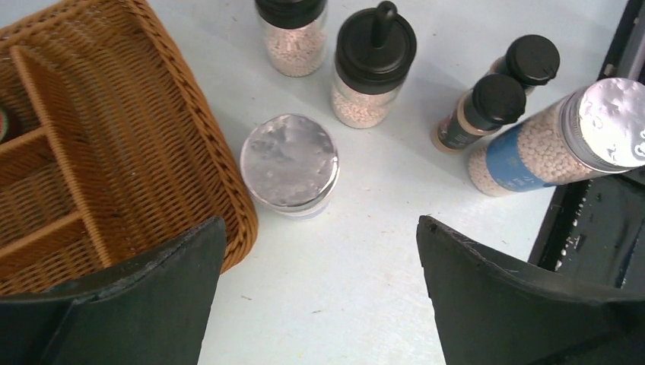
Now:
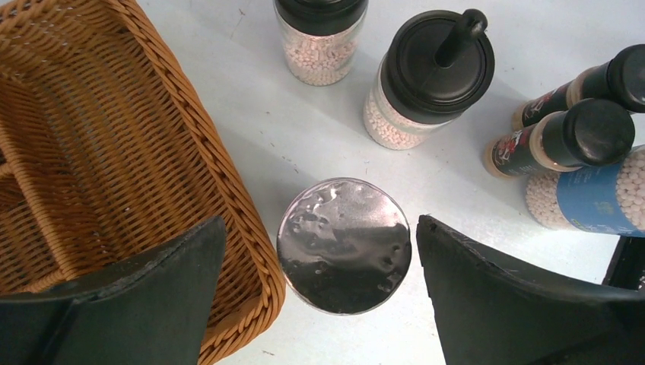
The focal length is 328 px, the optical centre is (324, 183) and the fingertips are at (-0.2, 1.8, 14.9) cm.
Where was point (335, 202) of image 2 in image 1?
[283, 128]
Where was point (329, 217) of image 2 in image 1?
[278, 139]
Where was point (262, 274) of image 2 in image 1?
[239, 216]
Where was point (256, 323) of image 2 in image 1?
[232, 255]
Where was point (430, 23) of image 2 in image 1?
[367, 17]
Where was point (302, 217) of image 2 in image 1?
[259, 138]
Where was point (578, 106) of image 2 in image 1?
[483, 79]
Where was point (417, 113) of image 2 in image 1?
[362, 85]
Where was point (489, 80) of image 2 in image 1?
[413, 57]
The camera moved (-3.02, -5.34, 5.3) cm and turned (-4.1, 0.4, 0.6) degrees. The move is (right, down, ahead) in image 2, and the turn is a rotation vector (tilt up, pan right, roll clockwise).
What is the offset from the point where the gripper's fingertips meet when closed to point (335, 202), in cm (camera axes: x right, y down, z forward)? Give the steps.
Same point in image 1: (283, 128)
Lens distortion: small
Corrected for the turn = (283, 128) rotated by (4.1, -0.4, -0.6) degrees = (279, 104)
Parallax in y = 104 − 202 = -98 px
Pixels from centre = 104 − 183 = -79 px
Depth = (focal length × move down − pixels from centre × move ahead) / parallax = (328 × (-5.34) − (-79) × 5.3) / (-98) = (-1751.52 − (-418.7)) / (-98) = -1332.82 / (-98) = 13.6 cm
Right of the camera = (x − centre x) × depth / focal length = (335 − 324) × 13.6 / 328 = 0.5 cm
Down from the camera = (y − centre y) × depth / focal length = (202 − 183) × 13.6 / 328 = 0.8 cm
From the fingertips = (right, down, depth) − fingertips = (0.5, 0.8, 13.6) − (-0.2, 1.8, 14.9) = (0.7, -1.0, -1.3) cm
Would the fingertips close on that exact spot? maybe
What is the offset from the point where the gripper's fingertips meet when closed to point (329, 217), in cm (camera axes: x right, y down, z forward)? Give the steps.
Same point in image 1: (278, 139)
Lens distortion: small
Corrected for the turn = (278, 139) rotated by (4.1, -0.4, -0.6) degrees = (274, 115)
Parallax in y = 115 − 217 = -102 px
Pixels from centre = 115 − 183 = -68 px
Depth = (focal length × move down − pixels from centre × move ahead) / parallax = (328 × (-5.34) − (-68) × 5.3) / (-102) = (-1751.52 − (-360.4)) / (-102) = -1391.12 / (-102) = 13.6 cm
Right of the camera = (x − centre x) × depth / focal length = (329 − 324) × 13.6 / 328 = 0.2 cm
Down from the camera = (y − centre y) × depth / focal length = (217 − 183) × 13.6 / 328 = 1.4 cm
From the fingertips = (right, down, depth) − fingertips = (0.2, 1.4, 13.6) − (-0.2, 1.8, 14.9) = (0.4, -0.4, -1.3) cm
Would the fingertips close on that exact spot? maybe
